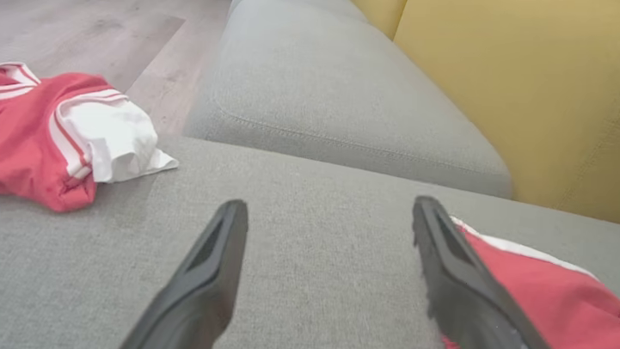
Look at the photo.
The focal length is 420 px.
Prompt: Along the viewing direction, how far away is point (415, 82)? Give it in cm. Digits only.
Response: 96.8

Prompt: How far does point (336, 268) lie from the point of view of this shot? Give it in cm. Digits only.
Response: 31.3

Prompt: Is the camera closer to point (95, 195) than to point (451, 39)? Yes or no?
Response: yes

